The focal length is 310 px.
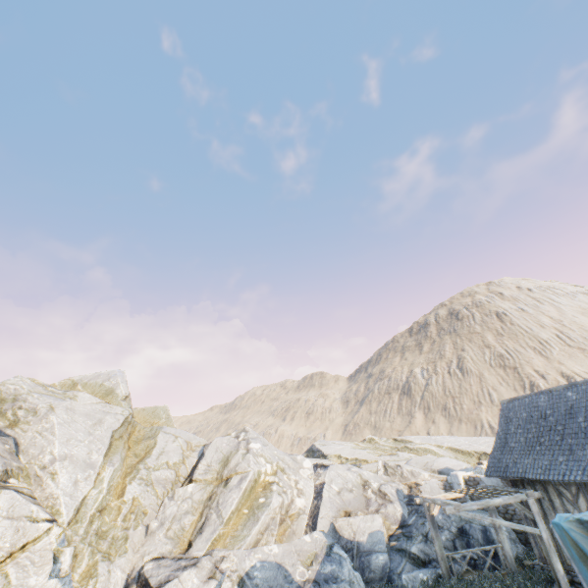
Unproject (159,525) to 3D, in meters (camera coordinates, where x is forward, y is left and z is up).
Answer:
(14.57, 6.39, -11.04)

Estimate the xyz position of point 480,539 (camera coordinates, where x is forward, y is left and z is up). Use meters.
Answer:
(14.08, -8.50, -11.24)

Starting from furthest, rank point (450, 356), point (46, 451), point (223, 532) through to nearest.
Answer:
point (450, 356)
point (46, 451)
point (223, 532)

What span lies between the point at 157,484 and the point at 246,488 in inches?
210

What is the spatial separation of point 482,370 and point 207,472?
6899 centimetres

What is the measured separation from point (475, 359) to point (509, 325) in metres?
14.3

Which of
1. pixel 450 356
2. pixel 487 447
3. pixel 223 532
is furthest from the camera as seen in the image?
pixel 450 356

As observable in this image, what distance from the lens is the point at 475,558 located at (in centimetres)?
1352

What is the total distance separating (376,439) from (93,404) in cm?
2534

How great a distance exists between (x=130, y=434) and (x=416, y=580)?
16.8 metres

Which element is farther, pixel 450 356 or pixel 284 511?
pixel 450 356

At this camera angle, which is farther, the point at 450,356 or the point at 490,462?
the point at 450,356

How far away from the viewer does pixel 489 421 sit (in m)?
55.1

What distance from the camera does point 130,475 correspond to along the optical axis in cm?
1651

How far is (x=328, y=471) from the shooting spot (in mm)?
18819

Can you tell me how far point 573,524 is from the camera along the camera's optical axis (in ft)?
23.8

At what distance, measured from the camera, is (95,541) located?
13195 millimetres

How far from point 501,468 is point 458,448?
17.5m

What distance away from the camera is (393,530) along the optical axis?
15936 millimetres

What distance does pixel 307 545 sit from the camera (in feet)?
42.9

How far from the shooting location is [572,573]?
10806mm

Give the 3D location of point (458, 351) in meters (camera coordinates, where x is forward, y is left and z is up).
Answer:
(78.60, -41.30, -14.80)
